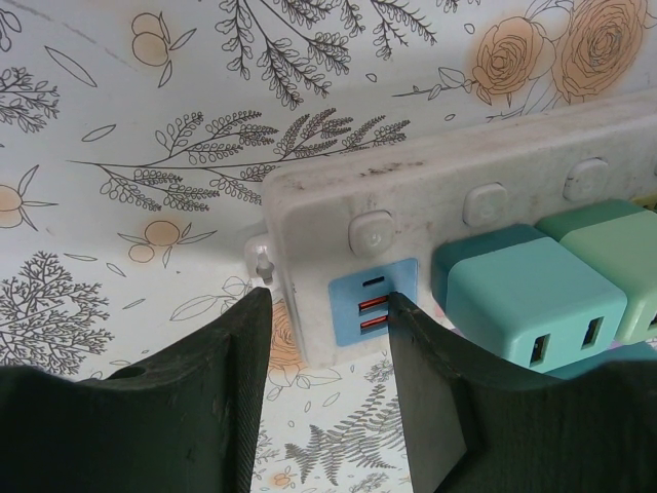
Q: Check if pixel (260, 335) is closer to camera than pixel (162, 336).
A: yes
Q: Checking: how far is pixel (495, 191) from my camera right now? Measure in m. Digits only.
A: 0.136
Q: Where along the depth axis is pixel (151, 84), counting from the camera? Measure in m. Digits only.
A: 0.119
Q: Along the viewing direction, how far away is pixel (343, 298)? Measure in m. Digits only.
A: 0.143
Q: What's the camera's distance to pixel (373, 204)? Measure in m. Digits only.
A: 0.126
Q: Looking at this photo, what's the depth of pixel (311, 141)? Measure in m. Digits only.
A: 0.142
